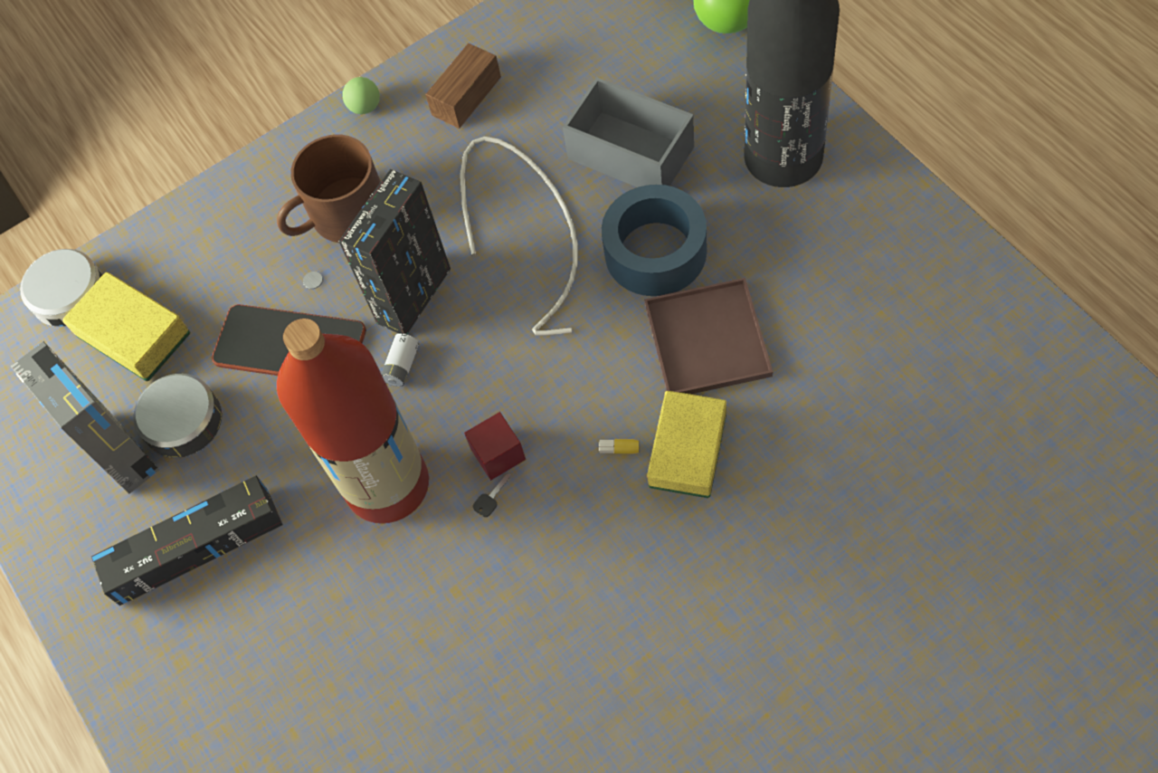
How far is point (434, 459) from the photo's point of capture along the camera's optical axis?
1.368m

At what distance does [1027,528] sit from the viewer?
4.185 ft

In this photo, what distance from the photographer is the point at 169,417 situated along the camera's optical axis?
1.379m

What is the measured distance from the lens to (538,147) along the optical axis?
1.533 metres

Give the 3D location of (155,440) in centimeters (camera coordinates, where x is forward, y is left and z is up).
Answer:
(136.9, 43.4, -5.5)

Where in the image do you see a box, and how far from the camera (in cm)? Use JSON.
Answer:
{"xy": [186, 540], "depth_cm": 131.0}

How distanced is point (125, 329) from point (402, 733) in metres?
0.533

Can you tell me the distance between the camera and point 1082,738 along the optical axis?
1.184 metres

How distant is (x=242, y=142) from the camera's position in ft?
8.588

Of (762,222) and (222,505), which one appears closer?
(222,505)

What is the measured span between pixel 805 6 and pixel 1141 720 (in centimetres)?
71.4

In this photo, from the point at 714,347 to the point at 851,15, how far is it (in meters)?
1.456

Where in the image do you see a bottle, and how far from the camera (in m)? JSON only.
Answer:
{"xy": [351, 423], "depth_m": 1.145}

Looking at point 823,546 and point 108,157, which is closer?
point 823,546

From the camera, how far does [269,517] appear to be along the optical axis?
1.323m

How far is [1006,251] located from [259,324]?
80.4 centimetres

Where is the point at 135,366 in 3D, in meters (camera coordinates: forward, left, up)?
(1.410, 0.468, 0.021)

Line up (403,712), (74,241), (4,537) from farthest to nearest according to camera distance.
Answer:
1. (74,241)
2. (4,537)
3. (403,712)

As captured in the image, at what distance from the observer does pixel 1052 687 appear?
1.207m
